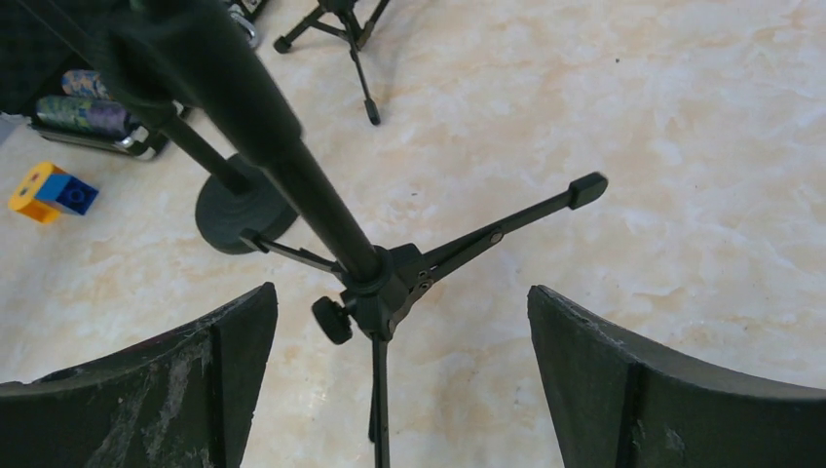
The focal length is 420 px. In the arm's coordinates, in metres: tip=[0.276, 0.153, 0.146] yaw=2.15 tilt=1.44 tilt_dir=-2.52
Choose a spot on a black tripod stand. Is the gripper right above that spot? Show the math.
Black tripod stand: at (390, 283)
Where the gripper would land: (470, 382)
Offset right in the picture ≈ -0.009 m
Offset up in the picture ≈ 0.012 m
Picture right, in the arm's axes = (cos(yaw), sin(yaw)) = (cos(2.15), sin(2.15)) = (-0.547, 0.837)
Picture up, in the arm's axes = (-sin(yaw), cos(yaw)) = (-0.837, -0.547)
Move = offset right × picture right + offset up × picture up = -0.009 × (-0.547, 0.837) + 0.012 × (-0.837, -0.547) = (-0.005, -0.014) m
Target = tip + move = (0.276, 0.153) + (-0.005, -0.014) = (0.271, 0.139) m
Distance to move = √((-0.005)² + (-0.014)²) = 0.015 m
Lined up (within 0.02 m)? 0.015 < 0.02, so yes
